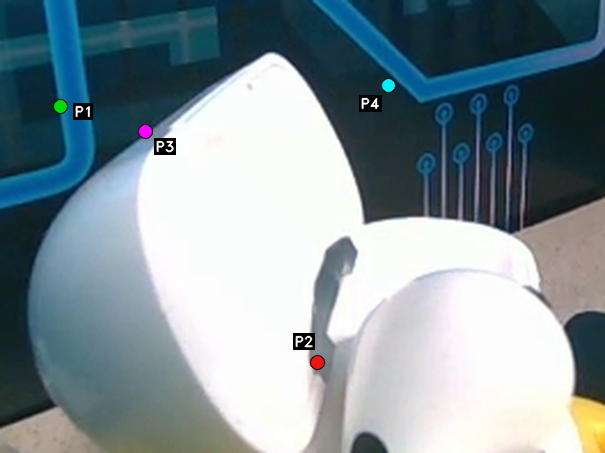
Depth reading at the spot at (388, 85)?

roughly 25.9 in

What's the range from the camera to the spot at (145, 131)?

roughly 22.5 in

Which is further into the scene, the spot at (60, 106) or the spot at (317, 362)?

the spot at (60, 106)

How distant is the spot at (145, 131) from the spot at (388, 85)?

roughly 7.5 in

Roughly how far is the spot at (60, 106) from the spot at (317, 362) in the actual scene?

roughly 19.7 in

